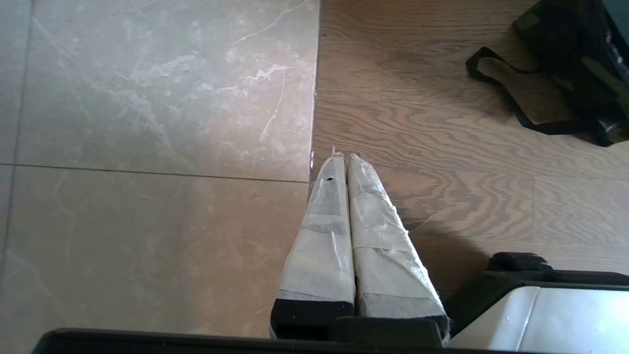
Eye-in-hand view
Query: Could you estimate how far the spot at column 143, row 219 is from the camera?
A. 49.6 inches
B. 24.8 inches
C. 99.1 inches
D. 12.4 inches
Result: B.
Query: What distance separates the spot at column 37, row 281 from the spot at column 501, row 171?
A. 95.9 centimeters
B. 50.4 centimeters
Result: A.
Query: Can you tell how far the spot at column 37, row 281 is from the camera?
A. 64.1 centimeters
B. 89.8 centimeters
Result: A.
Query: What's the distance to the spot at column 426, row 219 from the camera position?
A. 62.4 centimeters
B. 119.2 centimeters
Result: A.
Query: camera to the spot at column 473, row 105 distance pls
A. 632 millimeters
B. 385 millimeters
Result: A.
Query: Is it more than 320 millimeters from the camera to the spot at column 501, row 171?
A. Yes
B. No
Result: A.
